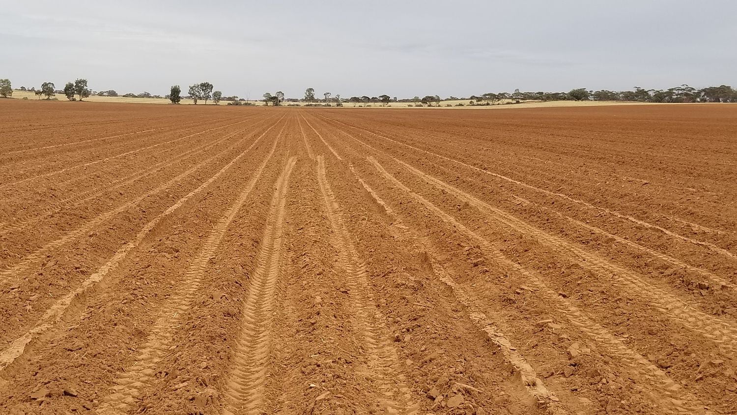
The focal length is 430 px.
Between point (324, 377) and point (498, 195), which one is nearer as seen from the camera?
point (324, 377)

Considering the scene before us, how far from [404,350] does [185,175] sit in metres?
11.5

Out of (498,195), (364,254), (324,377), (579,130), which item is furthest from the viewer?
(579,130)

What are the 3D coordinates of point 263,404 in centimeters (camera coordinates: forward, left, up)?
(366, 89, -167)

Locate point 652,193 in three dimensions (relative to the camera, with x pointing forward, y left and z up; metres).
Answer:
(10.73, -7.06, 0.34)

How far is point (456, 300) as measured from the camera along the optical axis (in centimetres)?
573

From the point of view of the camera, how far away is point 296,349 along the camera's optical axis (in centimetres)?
447

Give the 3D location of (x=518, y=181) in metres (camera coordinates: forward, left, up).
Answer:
(13.06, -4.53, 0.80)

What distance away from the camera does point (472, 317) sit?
5.27 m

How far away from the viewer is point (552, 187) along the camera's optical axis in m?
12.1

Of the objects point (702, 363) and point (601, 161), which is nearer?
point (702, 363)

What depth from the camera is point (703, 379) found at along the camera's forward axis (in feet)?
13.3

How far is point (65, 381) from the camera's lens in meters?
3.79

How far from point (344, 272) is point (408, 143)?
18.2 metres

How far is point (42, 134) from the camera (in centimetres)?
2320

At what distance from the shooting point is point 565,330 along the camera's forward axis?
16.1 feet

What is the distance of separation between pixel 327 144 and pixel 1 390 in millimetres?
20725

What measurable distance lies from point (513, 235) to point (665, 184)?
6568 mm

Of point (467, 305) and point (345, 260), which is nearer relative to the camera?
point (467, 305)

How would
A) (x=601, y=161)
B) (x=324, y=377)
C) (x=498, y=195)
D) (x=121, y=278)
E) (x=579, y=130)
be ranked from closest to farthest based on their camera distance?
(x=324, y=377), (x=121, y=278), (x=498, y=195), (x=601, y=161), (x=579, y=130)

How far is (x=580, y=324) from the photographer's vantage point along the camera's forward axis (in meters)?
5.11

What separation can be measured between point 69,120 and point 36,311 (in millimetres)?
37777

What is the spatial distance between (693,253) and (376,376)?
5984mm
